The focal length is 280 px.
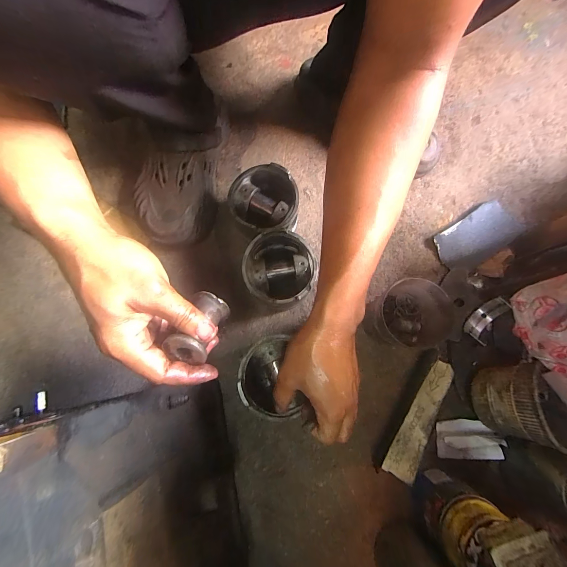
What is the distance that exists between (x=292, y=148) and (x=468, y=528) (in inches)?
20.95

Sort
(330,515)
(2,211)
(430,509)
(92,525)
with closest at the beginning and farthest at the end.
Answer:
(92,525), (430,509), (330,515), (2,211)

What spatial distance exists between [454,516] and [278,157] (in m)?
0.521

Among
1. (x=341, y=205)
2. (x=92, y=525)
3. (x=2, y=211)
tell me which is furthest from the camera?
(x=2, y=211)

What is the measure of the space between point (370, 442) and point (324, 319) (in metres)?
0.229

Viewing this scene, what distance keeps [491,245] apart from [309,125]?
0.356m

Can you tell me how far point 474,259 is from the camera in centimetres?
43.2

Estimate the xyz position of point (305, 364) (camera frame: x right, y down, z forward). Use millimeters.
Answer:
(21, 77, 267)

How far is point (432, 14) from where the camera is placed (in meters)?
0.181

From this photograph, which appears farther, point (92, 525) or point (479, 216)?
point (479, 216)

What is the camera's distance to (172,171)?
0.392 metres

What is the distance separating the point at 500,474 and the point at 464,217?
36.7cm

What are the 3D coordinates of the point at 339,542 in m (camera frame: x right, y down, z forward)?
(0.070, 0.325, 0.353)

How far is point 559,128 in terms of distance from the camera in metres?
0.502

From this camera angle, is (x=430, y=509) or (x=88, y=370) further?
(x=88, y=370)

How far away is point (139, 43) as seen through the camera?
18.0 cm

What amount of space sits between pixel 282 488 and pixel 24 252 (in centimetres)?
52.0

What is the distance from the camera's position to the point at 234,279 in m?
0.429

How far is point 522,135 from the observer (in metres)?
0.493

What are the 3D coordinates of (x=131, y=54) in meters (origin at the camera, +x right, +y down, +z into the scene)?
(-0.100, -0.151, 0.185)

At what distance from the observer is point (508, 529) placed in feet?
0.703

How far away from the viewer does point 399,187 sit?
25.3 centimetres

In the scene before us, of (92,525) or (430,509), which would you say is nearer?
(92,525)
